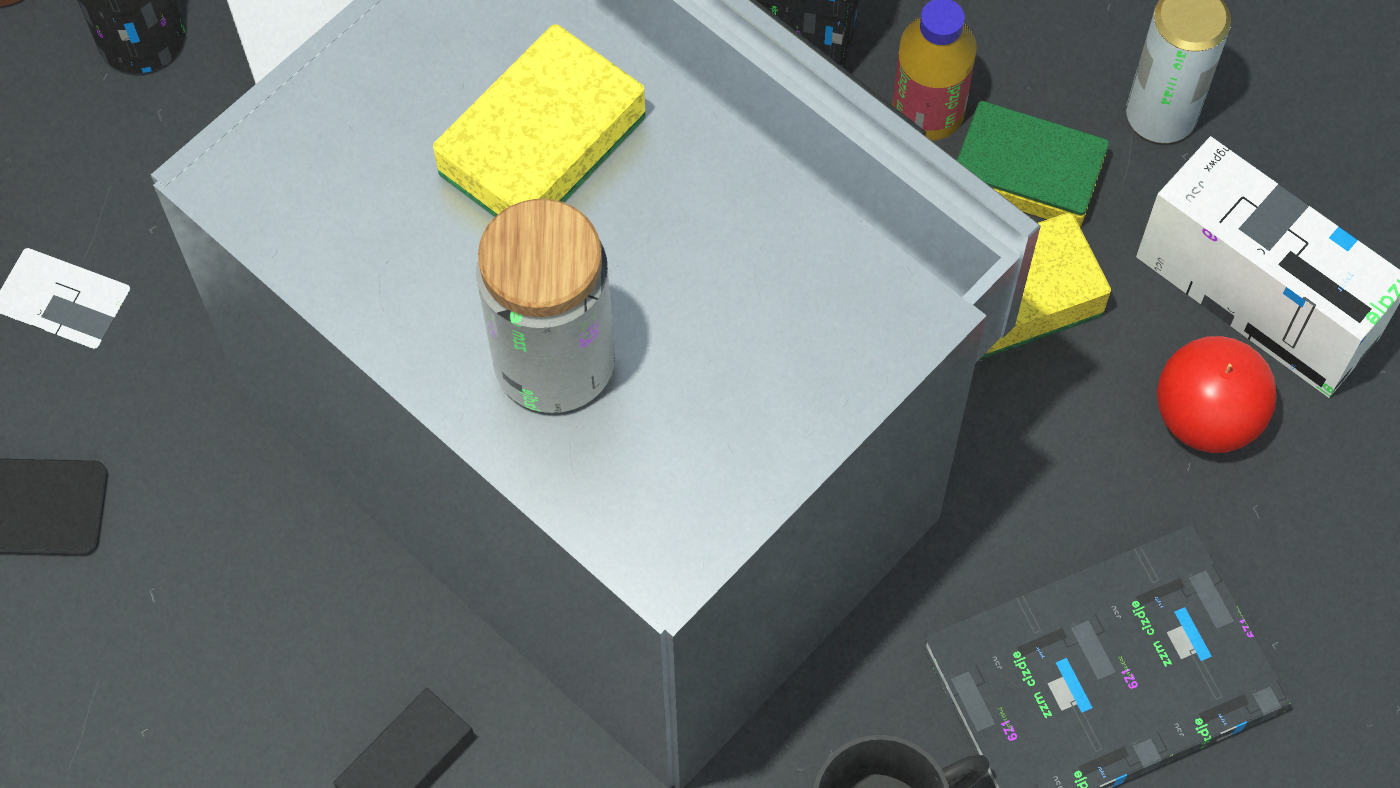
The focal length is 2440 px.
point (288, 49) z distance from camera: 1.8 m
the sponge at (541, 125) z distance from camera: 1.4 m
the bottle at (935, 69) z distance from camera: 1.7 m
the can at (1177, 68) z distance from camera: 1.7 m
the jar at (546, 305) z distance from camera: 1.2 m
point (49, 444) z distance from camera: 1.7 m
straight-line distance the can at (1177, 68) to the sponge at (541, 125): 0.5 m
